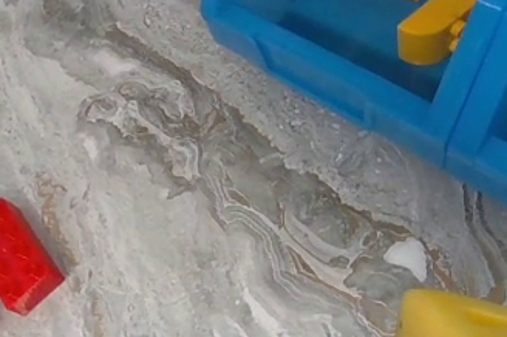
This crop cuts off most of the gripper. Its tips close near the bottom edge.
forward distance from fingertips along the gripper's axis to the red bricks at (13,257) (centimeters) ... 20.6
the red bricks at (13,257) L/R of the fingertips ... left
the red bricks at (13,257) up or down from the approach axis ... down
